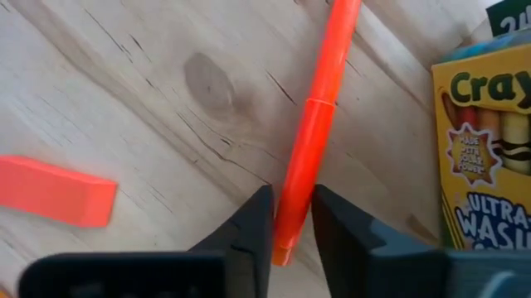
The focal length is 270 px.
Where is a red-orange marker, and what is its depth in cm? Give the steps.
Position in the image: (318, 116)
Endpoints: (300, 127), (328, 135)
Size in the image = sqrt((328 - 300)**2 + (135 - 127)**2) = 29 px
True size ~ 1.1 cm
Depth = focal length * true size / size in the image = 270 * 1.1 / 29 = 10.2 cm
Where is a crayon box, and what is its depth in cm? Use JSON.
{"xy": [482, 75], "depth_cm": 8.2}
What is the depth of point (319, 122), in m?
0.097
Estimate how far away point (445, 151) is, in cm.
10.3
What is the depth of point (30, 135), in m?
0.110
